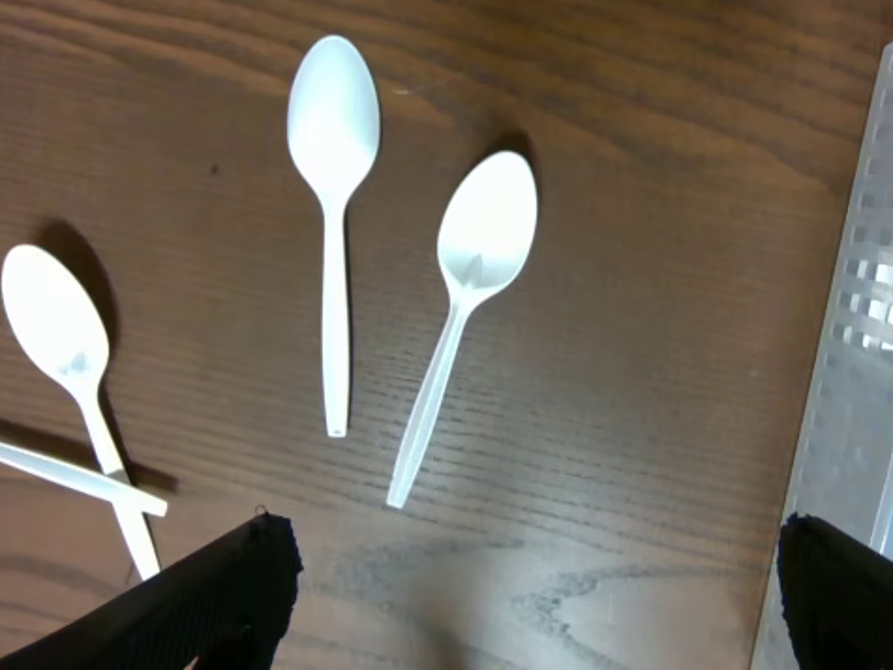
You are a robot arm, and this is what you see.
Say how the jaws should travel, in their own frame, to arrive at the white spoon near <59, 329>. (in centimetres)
20.0 cm to the left / 3.9 cm down / 15.9 cm forward
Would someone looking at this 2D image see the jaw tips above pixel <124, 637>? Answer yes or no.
yes
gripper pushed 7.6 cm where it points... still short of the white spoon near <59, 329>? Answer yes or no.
yes
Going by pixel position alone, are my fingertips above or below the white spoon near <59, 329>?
below
